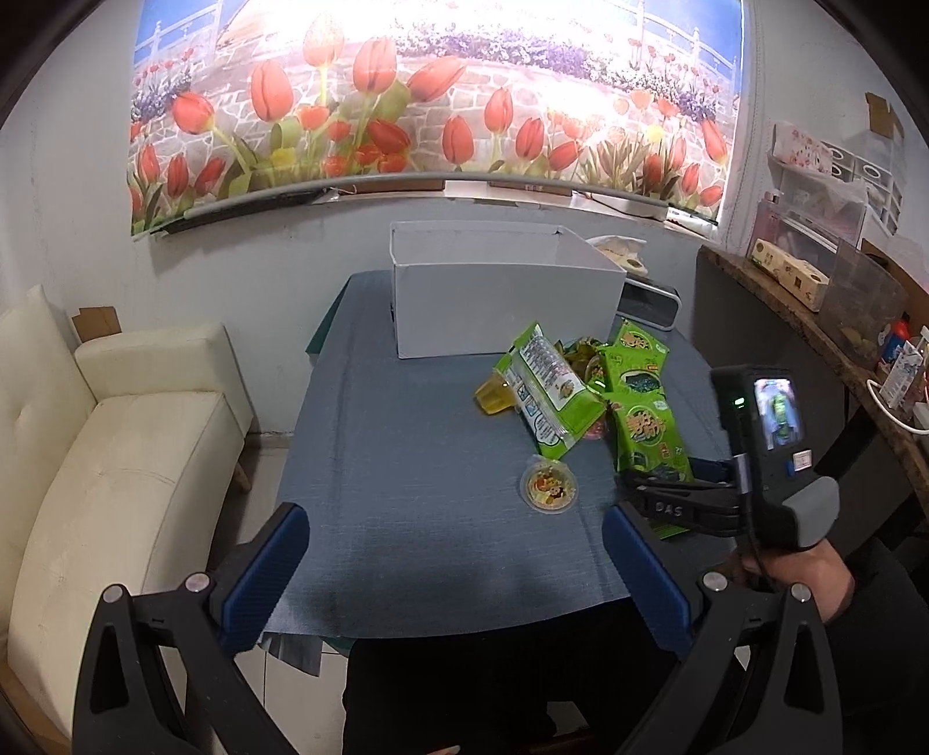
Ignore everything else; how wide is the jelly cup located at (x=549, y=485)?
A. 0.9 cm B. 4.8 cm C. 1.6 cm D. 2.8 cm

B. 4.8 cm

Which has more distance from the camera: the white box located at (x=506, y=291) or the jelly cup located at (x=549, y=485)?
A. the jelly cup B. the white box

B. the white box

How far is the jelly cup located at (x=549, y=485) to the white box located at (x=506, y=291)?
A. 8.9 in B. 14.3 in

A. 8.9 in

